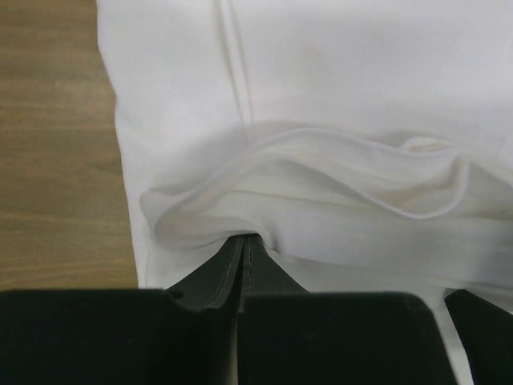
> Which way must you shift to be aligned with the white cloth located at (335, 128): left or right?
Right
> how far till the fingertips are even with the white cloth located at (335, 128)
4.0cm
